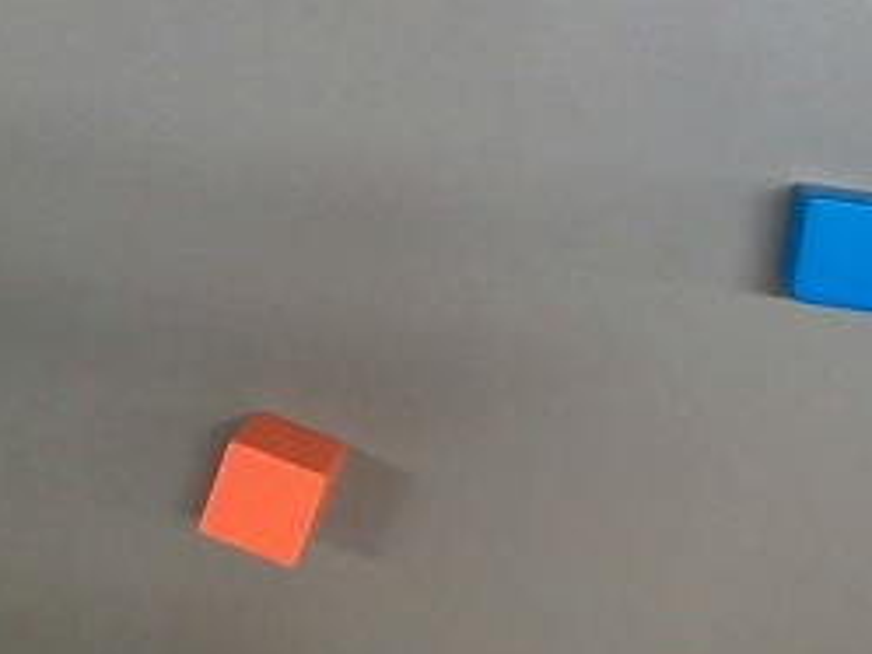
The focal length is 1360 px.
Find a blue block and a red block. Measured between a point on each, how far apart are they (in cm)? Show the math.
Blue block: at (845, 236), depth ~ 61.4 cm
Red block: at (274, 473), depth ~ 63.7 cm
Difference across the image ~ 28.7 cm
Depth difference = 63.7 - 61.4 = 2.3 cm
Total distance = sqrt(difference across the image**2 + depth difference**2) = sqrt(28.7**2 + 2.3**2) = 28.8 cm
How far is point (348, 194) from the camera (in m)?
0.663
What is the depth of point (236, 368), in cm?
67.9
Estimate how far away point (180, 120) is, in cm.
65.9
